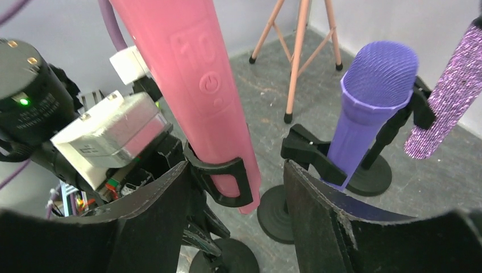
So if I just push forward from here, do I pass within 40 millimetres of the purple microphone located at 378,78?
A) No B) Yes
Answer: A)
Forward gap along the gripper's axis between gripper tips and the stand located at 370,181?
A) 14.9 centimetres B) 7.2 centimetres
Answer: A)
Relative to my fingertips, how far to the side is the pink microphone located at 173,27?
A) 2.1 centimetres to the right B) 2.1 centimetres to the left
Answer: B)
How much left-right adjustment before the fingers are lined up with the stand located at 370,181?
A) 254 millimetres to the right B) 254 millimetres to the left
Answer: A)
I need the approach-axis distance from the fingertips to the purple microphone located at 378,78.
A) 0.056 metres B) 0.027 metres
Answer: A)
